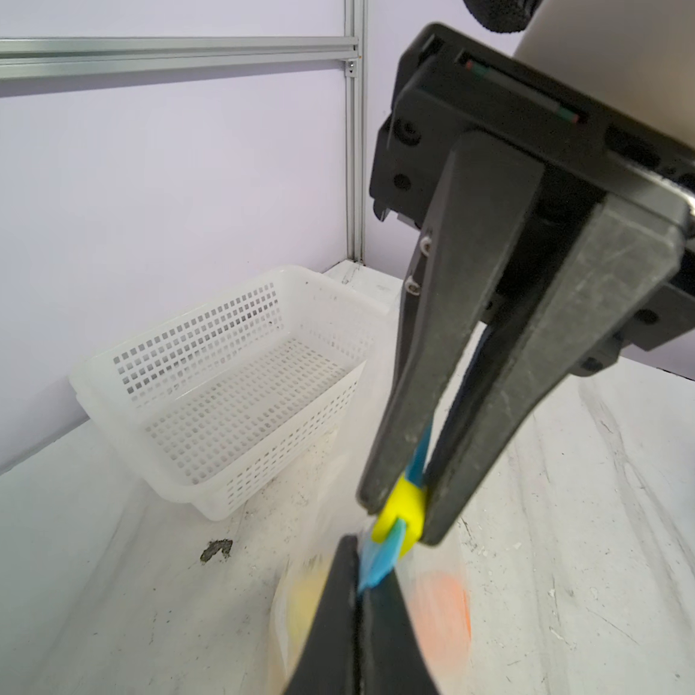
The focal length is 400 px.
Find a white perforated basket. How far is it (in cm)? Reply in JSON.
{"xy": [209, 399], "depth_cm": 57.0}
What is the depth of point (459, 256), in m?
0.090
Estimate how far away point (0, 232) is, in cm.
42.7
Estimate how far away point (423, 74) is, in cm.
9.7
